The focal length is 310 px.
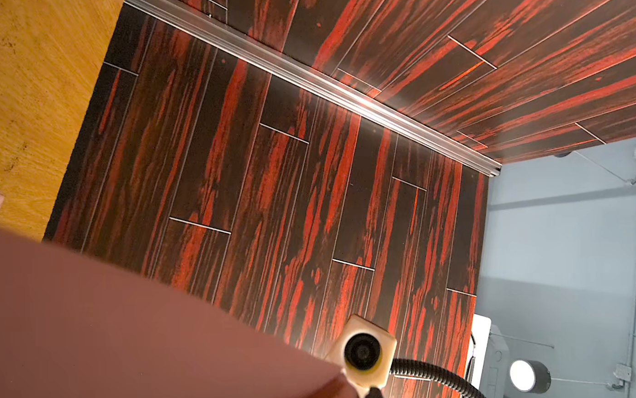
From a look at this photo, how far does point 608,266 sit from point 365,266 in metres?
2.507

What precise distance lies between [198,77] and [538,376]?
2064 millimetres

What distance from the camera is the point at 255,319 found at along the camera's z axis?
2.090 feet

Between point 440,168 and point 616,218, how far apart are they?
2343mm

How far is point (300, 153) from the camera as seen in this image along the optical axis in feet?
2.337

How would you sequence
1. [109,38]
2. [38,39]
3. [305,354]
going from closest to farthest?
[305,354] < [38,39] < [109,38]

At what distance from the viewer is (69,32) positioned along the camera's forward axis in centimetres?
47.2

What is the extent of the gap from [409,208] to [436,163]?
0.154m

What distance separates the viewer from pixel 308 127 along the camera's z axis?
726mm

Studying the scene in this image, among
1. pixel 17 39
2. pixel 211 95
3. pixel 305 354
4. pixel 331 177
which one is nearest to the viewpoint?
pixel 305 354

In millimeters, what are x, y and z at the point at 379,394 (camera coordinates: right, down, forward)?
(18, 52, 82)

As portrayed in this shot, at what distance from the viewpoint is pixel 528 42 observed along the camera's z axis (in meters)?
0.453

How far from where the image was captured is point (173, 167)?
0.634m

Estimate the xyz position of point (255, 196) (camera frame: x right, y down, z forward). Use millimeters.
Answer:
(-124, 0, 670)

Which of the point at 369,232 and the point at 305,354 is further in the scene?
the point at 369,232

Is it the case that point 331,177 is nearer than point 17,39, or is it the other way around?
point 17,39

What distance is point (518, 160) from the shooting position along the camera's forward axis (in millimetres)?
800

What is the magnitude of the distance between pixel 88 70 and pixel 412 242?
697 mm

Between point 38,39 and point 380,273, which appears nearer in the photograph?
point 38,39

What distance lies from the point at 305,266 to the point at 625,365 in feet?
8.501

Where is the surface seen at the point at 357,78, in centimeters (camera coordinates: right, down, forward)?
(9.2, -24.0, 69.2)

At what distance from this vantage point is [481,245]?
83.3 cm

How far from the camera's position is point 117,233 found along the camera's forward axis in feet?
1.945
